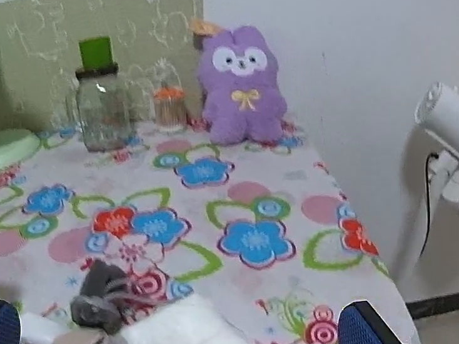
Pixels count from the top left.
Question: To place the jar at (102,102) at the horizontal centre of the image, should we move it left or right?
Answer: right

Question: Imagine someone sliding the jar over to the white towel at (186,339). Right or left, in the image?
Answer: right

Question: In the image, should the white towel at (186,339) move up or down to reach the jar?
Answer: up

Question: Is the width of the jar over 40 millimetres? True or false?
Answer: true

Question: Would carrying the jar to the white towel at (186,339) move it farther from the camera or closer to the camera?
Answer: closer

